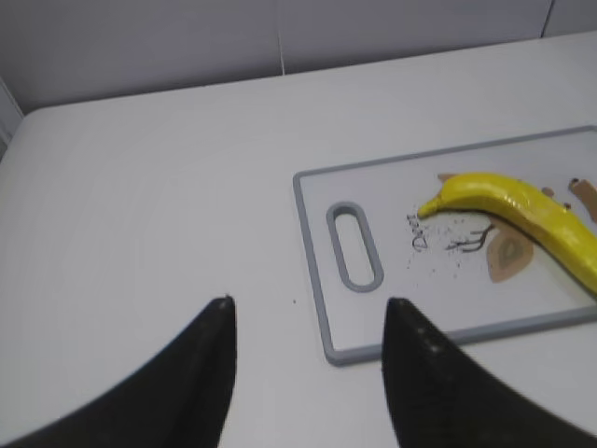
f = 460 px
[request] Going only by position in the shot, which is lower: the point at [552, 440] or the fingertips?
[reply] the point at [552, 440]
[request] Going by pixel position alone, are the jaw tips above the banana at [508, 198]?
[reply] no
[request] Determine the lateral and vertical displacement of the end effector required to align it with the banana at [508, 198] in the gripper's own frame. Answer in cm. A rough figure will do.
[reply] right 20cm and down 7cm
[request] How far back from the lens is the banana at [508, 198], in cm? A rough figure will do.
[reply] 44cm
